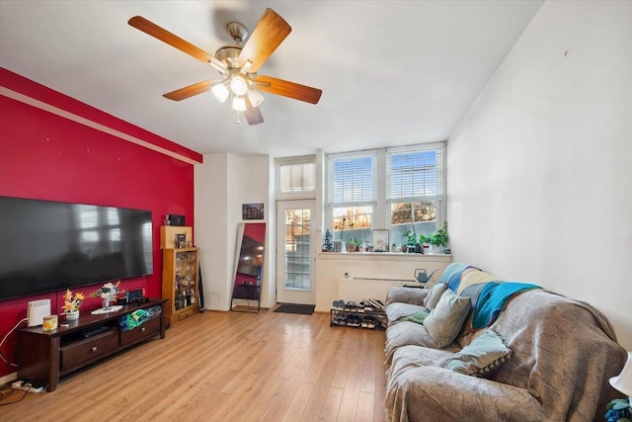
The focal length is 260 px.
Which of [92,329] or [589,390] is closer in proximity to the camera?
[589,390]

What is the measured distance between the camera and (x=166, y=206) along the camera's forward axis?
389 cm

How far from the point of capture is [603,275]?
1157 mm

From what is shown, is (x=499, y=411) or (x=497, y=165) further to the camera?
(x=497, y=165)

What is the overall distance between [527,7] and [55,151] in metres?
4.03

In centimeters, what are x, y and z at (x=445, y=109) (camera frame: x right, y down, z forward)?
(146, -115, 288)

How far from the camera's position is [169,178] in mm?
3951

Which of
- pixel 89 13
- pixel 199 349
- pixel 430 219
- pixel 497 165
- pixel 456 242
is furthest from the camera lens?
pixel 430 219

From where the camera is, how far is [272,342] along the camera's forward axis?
9.91ft

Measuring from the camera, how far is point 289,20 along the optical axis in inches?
65.2

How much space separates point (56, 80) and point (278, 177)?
3060 mm

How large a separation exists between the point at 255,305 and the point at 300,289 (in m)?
0.84

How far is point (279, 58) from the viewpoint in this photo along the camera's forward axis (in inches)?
78.5

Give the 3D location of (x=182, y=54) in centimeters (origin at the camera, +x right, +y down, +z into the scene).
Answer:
(-102, -119, 195)

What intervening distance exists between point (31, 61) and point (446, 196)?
4.80 meters

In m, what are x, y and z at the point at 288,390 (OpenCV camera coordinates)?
(-0.22, 1.47, 2.09)

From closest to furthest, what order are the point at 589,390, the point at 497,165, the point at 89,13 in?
the point at 589,390 → the point at 89,13 → the point at 497,165

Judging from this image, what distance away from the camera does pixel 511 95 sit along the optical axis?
1.93 m

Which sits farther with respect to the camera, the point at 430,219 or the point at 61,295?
the point at 430,219

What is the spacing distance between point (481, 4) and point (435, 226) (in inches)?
122

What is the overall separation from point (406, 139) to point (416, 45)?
6.93ft

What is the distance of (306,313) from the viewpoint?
4.08 m

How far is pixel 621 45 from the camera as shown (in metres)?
1.06
